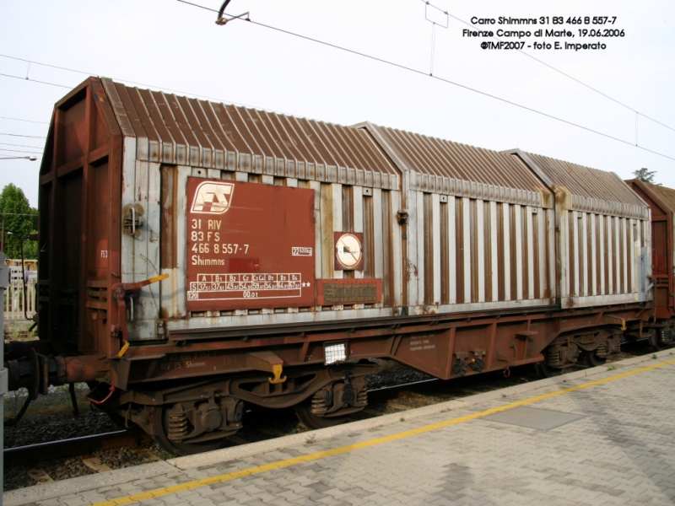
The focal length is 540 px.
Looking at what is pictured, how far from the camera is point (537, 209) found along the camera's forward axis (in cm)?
1005

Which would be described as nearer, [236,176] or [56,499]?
[56,499]

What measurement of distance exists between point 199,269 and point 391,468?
9.10 feet

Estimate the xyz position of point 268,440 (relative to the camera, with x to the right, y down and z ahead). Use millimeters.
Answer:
(-721, 1969, 5711)

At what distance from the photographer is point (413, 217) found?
7750 mm

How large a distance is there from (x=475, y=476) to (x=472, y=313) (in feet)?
12.9

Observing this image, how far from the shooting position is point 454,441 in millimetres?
5938

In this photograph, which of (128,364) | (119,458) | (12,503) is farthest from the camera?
(119,458)

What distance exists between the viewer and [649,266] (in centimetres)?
1306

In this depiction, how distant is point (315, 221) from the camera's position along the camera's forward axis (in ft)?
22.1

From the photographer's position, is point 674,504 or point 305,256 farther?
point 305,256

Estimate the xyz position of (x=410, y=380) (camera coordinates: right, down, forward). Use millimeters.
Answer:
(1437, 2516, 10719)

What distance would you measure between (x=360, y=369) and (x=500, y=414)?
1907 millimetres

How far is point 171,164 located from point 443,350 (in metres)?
5.00

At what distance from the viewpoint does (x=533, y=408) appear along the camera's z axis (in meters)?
7.42

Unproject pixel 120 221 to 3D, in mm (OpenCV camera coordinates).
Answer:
(-2087, -304, 5230)

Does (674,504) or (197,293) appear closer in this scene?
(674,504)

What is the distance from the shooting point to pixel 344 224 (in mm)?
7043

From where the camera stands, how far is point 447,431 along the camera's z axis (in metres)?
6.33

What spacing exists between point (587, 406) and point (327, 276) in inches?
160

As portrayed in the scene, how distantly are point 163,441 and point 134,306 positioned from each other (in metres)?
1.58

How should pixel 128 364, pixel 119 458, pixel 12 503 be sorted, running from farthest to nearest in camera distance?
pixel 119 458 > pixel 128 364 > pixel 12 503

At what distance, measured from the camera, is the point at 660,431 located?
6.33 meters
